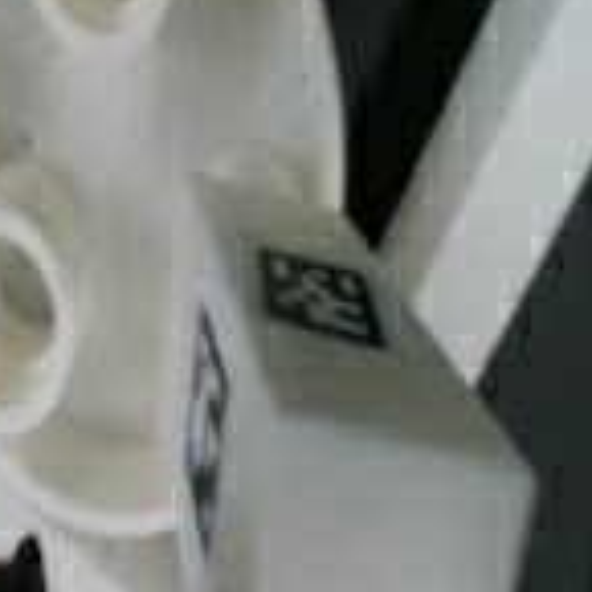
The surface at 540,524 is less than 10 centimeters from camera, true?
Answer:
no
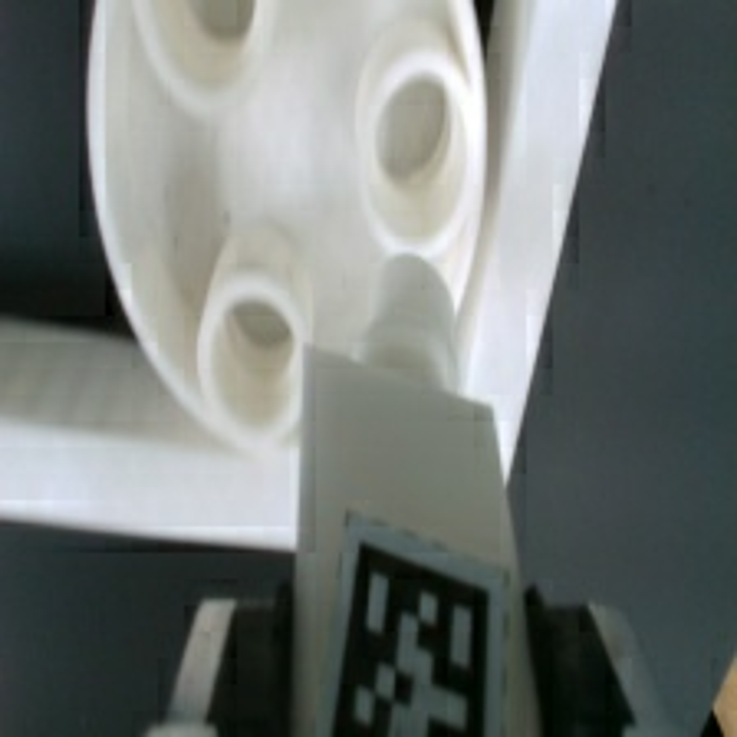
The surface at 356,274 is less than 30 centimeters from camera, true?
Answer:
yes
